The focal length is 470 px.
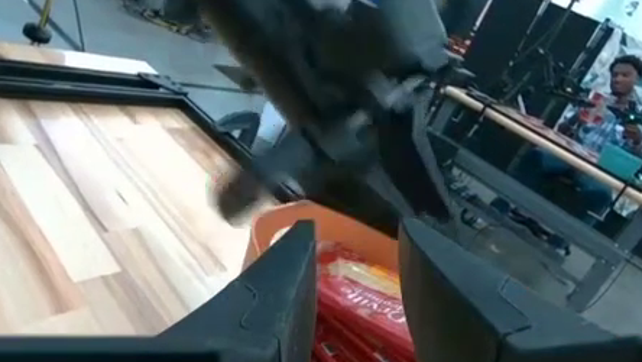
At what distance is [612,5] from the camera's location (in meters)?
3.547

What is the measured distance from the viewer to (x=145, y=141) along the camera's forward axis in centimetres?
60.4

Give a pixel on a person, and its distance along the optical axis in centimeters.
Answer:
(612, 103), 306.7 centimeters

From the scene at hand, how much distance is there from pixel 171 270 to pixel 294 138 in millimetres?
239

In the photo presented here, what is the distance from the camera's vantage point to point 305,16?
0.232 meters

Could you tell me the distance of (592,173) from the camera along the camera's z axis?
7.543 ft

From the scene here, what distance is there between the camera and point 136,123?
63.6cm

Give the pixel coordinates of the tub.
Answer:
(279, 236)

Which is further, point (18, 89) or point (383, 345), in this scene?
point (18, 89)

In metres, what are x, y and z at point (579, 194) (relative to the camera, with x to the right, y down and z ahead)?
(1.436, 0.074, 2.603)

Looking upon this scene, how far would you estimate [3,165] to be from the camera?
44.6 centimetres

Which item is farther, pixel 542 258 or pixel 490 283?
pixel 542 258

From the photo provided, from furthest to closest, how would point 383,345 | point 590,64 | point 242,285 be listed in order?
1. point 590,64
2. point 383,345
3. point 242,285

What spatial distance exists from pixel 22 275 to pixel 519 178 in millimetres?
2749

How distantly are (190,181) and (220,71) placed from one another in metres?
3.383

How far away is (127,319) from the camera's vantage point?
360 mm

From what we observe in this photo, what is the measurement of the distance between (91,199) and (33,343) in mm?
474

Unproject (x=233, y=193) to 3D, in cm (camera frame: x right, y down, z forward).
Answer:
(-4.0, 0.5, 21.6)

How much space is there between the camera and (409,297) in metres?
0.096
